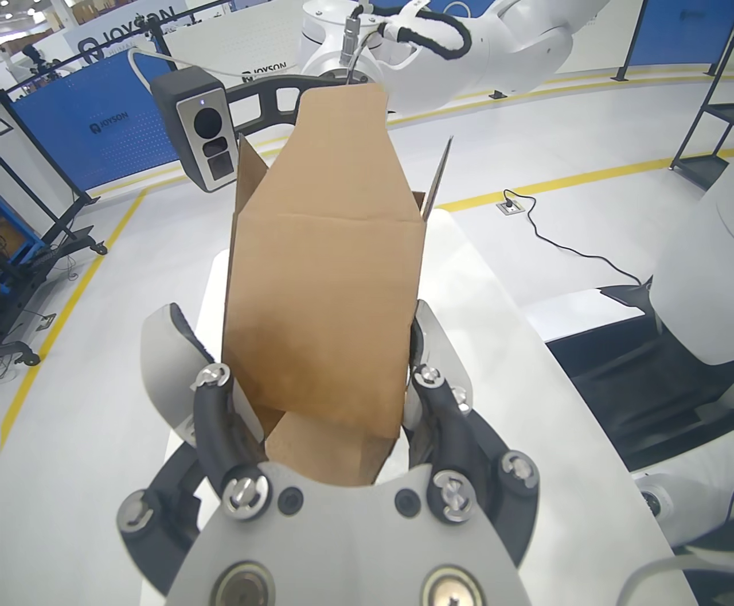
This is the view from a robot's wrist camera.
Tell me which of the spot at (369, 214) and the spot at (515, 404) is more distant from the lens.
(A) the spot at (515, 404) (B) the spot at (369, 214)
(A) the spot at (515, 404)

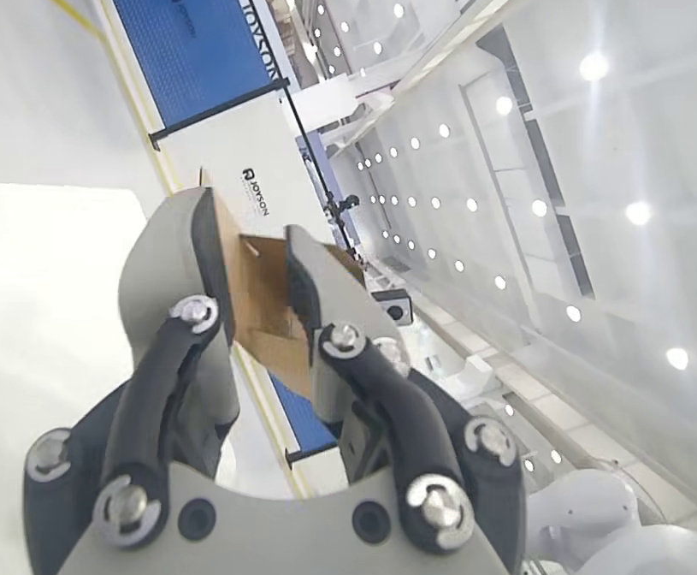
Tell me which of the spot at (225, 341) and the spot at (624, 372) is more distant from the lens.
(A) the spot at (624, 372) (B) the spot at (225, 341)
(A) the spot at (624, 372)

